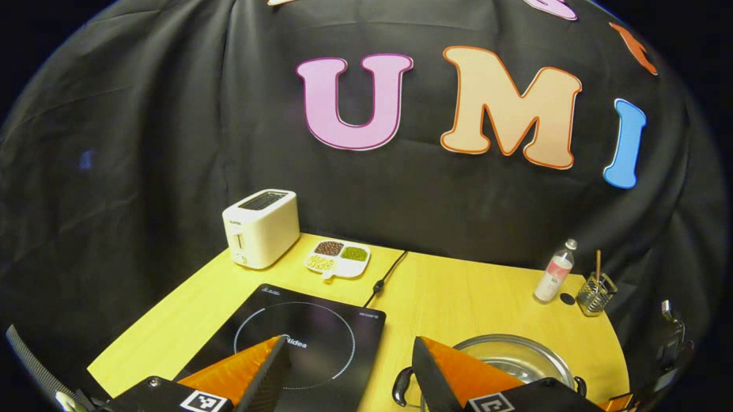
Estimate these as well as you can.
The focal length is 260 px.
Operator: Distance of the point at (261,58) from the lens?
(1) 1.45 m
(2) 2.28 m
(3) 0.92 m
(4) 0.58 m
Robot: (4)
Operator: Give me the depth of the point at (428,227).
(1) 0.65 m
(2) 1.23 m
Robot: (1)
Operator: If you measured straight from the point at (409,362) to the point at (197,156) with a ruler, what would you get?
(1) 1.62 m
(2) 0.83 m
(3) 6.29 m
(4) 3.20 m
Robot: (2)
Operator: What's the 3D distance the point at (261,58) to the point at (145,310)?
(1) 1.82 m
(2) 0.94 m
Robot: (2)
